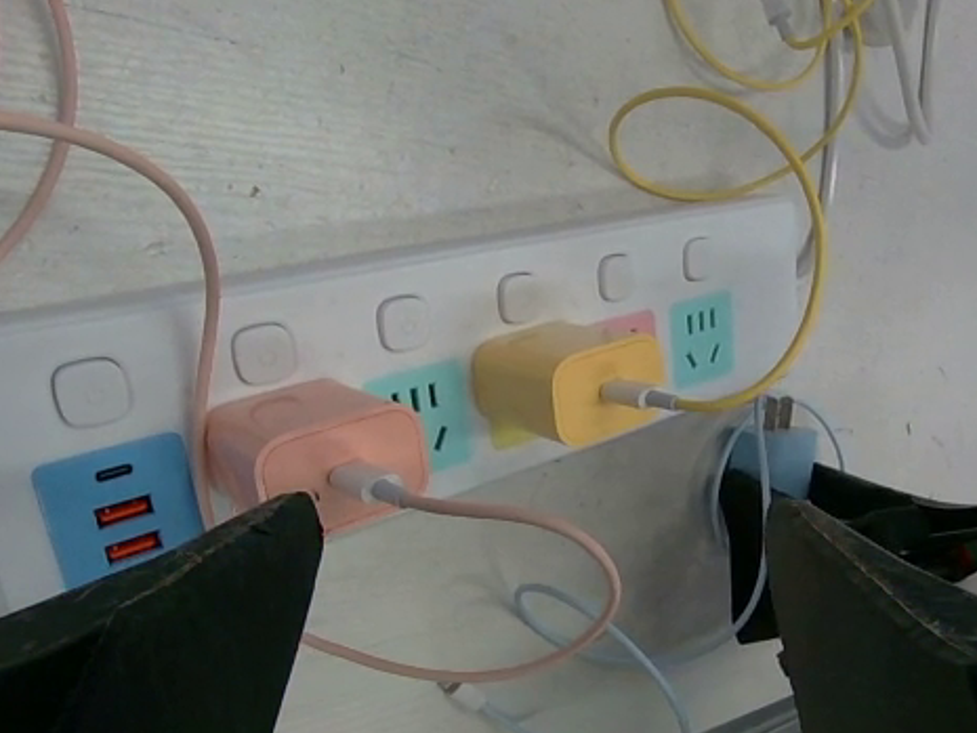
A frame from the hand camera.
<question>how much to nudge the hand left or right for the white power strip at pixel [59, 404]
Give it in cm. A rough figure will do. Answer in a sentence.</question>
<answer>The off-center distance of the white power strip at pixel [59, 404] from the gripper centerline is 11 cm to the left.</answer>
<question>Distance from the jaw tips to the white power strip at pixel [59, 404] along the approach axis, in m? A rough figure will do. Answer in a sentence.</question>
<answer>The along-axis distance from the fingertips to the white power strip at pixel [59, 404] works out to 0.04 m.</answer>
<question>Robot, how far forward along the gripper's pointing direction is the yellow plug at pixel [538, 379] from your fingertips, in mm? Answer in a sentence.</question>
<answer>Measured along the approach axis, the fingertips are short of the yellow plug at pixel [538, 379] by 75 mm.</answer>
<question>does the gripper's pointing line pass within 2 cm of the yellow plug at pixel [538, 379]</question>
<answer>no</answer>
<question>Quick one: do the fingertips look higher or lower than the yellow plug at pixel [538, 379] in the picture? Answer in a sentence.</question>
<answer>In the picture, the fingertips appear lower than the yellow plug at pixel [538, 379].</answer>
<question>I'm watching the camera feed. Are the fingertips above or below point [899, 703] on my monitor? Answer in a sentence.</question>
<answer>The fingertips appear above point [899, 703] in the photo.</answer>
